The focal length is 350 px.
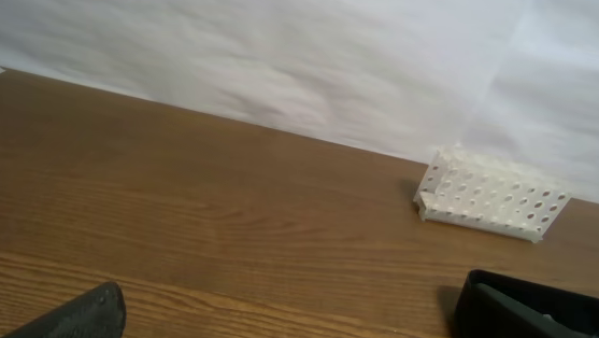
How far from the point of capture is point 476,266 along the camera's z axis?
422 mm

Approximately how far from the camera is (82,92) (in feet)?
1.969

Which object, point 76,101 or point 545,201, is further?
point 76,101

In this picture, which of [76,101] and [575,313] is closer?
[575,313]

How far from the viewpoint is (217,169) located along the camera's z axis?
1.579 feet

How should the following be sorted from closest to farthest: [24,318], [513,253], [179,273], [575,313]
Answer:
[24,318] < [179,273] < [575,313] < [513,253]

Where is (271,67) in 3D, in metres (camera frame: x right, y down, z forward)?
(-0.047, -0.170, 0.586)

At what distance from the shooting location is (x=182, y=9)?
0.547 meters

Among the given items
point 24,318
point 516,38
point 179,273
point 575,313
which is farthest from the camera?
point 516,38

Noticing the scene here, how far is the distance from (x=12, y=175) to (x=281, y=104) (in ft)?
1.294

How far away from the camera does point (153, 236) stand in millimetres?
346

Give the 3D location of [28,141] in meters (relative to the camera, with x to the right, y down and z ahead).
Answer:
(-0.350, -0.035, 0.439)

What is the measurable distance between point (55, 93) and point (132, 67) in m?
0.132

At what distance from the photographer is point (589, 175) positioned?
653mm

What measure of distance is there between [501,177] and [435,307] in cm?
21.2

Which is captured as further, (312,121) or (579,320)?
(312,121)

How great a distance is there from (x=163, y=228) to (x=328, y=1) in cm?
40.4

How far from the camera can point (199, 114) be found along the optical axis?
629 mm

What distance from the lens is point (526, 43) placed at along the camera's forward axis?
1.819ft

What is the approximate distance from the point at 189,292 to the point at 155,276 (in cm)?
3.6

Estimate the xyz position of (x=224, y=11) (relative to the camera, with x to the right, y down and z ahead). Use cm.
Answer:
(-11.8, -24.6, 54.5)

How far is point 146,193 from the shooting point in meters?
0.402

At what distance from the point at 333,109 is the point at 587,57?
40.5 cm
